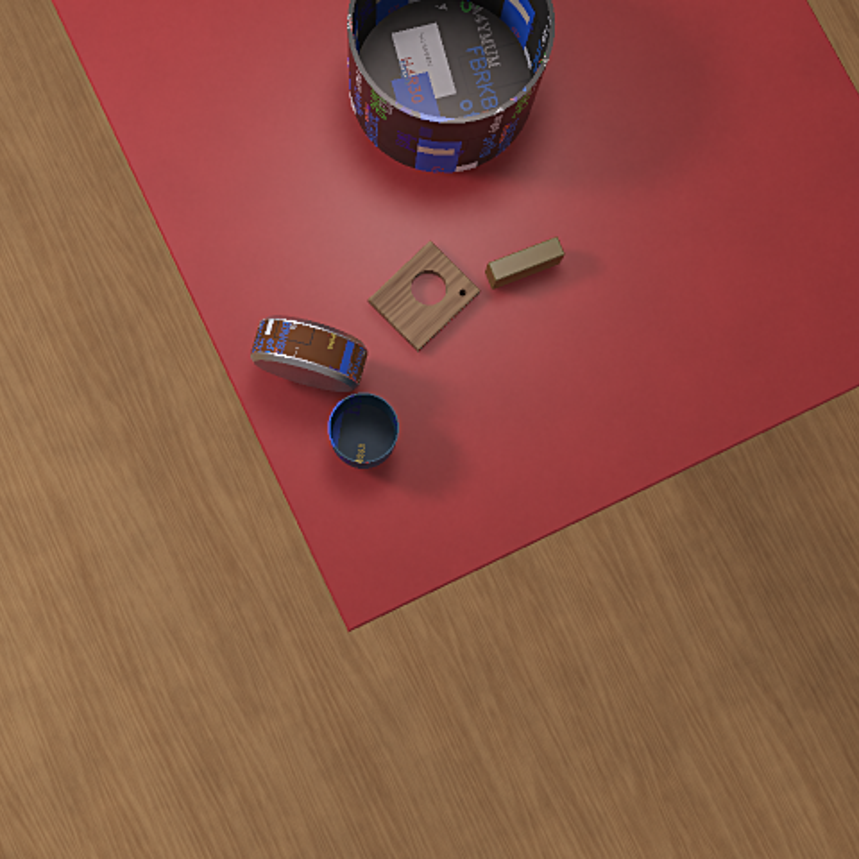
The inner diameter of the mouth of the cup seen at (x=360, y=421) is 0.051 metres.
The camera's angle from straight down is 8°.
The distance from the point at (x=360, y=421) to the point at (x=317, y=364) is 0.091 metres.
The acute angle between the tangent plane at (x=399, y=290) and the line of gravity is 90°.
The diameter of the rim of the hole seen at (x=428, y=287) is 0.028 metres.
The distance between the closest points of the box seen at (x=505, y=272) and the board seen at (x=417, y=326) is 0.010 metres.
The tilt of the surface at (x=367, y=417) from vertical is 89°.
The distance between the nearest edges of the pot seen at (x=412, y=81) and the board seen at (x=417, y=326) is 0.059 metres.
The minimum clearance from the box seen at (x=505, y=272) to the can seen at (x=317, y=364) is 0.115 metres.
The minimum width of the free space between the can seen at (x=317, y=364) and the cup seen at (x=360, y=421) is 0.005 metres.
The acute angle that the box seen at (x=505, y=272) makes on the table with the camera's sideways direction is 22°.
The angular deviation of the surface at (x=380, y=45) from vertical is 90°.
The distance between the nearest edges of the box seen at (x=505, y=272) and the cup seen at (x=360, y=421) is 0.129 metres.
